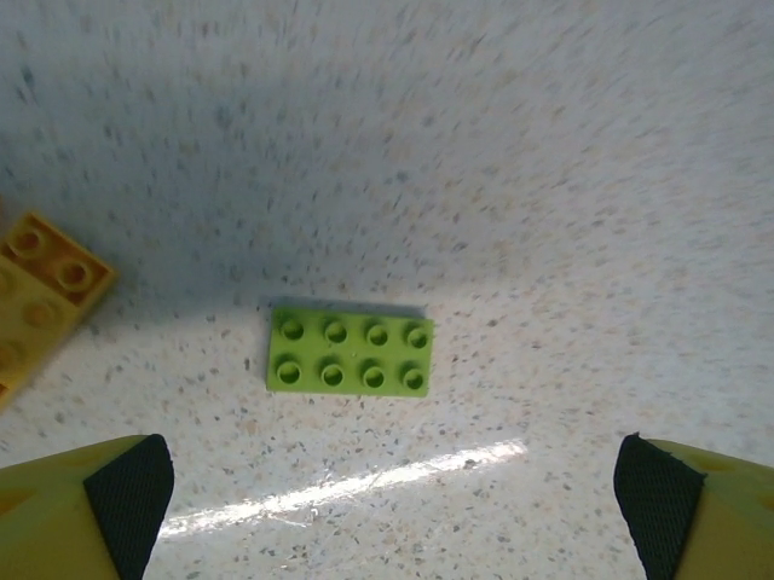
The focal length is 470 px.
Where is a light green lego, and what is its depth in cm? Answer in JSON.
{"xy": [351, 352], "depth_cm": 18.1}
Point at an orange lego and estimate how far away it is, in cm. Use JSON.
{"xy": [42, 284], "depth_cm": 14.5}
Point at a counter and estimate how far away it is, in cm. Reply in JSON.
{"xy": [581, 181], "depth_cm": 21.7}
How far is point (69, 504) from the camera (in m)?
0.066
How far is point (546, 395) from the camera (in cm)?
21.4
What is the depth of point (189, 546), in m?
0.176
